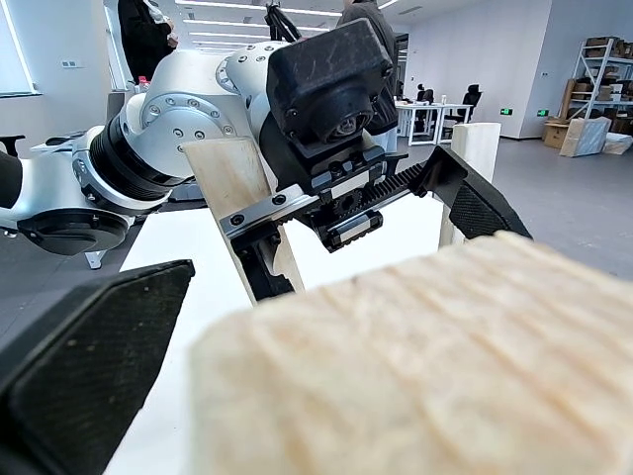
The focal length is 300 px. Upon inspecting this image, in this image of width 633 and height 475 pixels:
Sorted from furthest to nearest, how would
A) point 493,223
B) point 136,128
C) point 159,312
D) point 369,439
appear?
1. point 136,128
2. point 493,223
3. point 159,312
4. point 369,439

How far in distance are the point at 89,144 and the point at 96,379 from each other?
22.7 cm

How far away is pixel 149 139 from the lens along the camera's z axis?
0.196 m

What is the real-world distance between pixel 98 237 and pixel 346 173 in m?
0.223

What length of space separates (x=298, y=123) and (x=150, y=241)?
1.972 ft

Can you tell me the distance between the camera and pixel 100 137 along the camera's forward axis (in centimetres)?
21.2

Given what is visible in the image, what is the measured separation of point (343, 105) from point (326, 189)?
0.120 feet

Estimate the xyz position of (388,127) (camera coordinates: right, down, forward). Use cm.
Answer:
(3.0, -6.2, 15.0)

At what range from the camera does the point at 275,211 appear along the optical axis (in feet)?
0.431

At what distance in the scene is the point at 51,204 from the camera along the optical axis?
0.214 meters

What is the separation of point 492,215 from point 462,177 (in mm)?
23

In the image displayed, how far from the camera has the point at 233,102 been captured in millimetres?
176

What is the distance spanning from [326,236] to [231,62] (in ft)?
0.391

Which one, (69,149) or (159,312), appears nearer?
(159,312)

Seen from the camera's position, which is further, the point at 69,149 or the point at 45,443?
the point at 69,149

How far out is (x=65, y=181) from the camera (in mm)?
218

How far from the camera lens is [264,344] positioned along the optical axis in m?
0.048

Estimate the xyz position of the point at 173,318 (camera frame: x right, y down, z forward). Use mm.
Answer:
(-44, 19, 86)

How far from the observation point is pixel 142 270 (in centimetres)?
7.5

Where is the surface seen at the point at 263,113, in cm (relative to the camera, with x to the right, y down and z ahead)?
(-3.4, -7.4, 16.0)

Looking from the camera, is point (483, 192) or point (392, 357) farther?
point (483, 192)

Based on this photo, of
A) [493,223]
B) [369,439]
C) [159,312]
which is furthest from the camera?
[493,223]

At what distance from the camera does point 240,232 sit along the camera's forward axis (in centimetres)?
13.0
